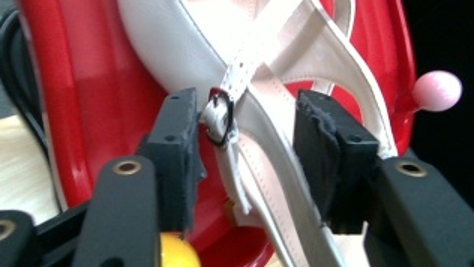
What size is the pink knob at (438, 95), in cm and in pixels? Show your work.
Actual span ~ 3.1 cm
Edge pixels: (438, 71), (438, 111)
Span in pixels = 111 - 71 = 40 px
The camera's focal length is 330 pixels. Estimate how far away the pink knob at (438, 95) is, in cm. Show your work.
Distance from the camera = focal length * actual span / span in pixels = 330 * 3.1 / 40 = 25.6 cm
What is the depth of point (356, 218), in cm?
8.1
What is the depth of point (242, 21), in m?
0.186
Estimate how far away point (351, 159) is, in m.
0.076
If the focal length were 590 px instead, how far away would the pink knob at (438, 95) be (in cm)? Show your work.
Distance from the camera = focal length * actual span / span in pixels = 590 * 3.1 / 40 = 45.7 cm
